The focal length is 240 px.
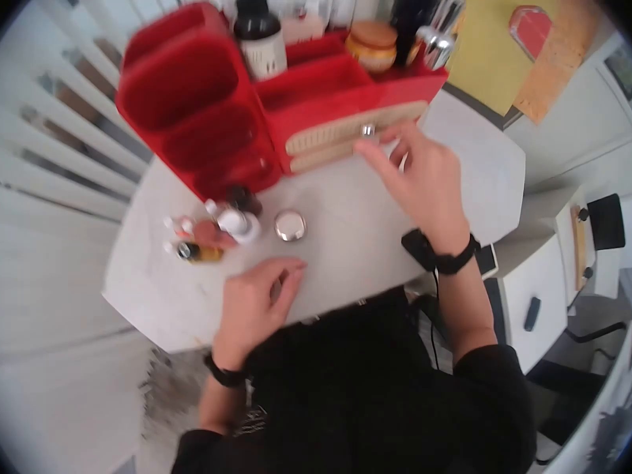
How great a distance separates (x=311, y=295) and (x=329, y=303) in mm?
33

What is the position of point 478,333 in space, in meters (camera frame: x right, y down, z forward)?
(0.244, 0.142, 0.281)

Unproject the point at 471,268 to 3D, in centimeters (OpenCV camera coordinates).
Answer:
(21.5, 4.1, 28.3)

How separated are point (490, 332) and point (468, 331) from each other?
6.2 cm

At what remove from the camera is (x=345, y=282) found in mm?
374

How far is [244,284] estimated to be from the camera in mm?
276

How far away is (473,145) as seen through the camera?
0.369 meters

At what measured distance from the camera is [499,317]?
582mm

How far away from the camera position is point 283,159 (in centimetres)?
30.9

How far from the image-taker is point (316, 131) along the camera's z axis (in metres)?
0.255

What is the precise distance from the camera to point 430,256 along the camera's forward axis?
0.298m

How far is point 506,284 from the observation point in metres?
0.527

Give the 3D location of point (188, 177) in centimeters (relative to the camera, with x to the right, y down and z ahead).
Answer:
(-16.4, -7.7, 27.6)

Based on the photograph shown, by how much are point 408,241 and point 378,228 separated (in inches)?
2.12

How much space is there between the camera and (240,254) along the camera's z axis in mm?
364
